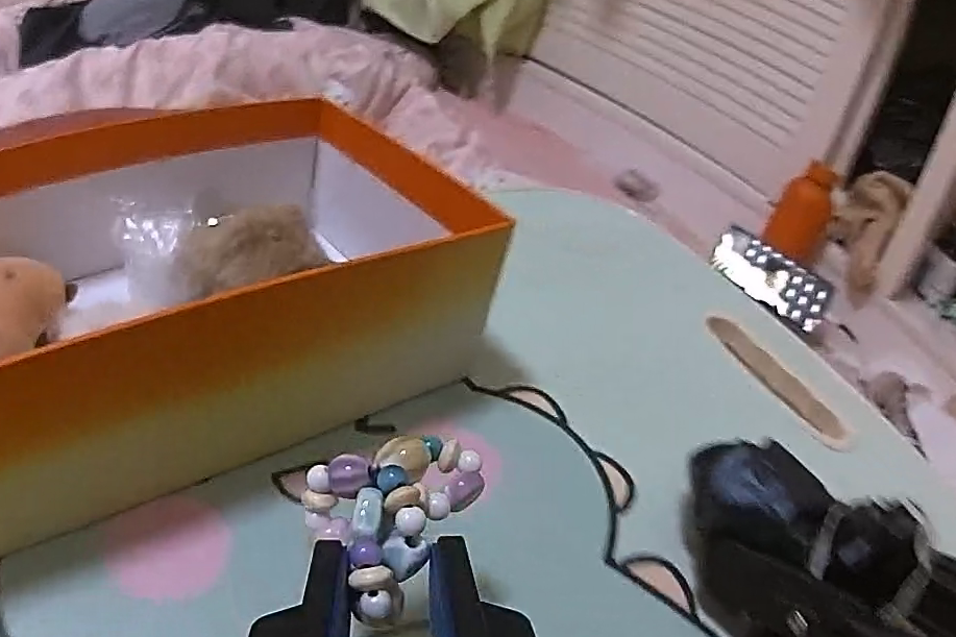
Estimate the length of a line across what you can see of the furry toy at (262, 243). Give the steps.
Actual size ≈ 5.0 cm
Opposite edges: (177, 266), (312, 230)
Apparent size = √((312 - 177)² + (266 - 230)²) = 140 px
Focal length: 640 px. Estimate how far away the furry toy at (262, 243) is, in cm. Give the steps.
Distance = focal length × actual size / apparent size = 640 × 5.0 / 140 = 22.9 cm
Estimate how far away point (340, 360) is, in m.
0.187
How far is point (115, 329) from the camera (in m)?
0.131
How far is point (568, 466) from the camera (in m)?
0.214
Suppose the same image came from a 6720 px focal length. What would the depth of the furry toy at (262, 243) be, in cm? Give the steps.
Distance = focal length × actual size / apparent size = 6720 × 5.0 / 140 = 240.0 cm
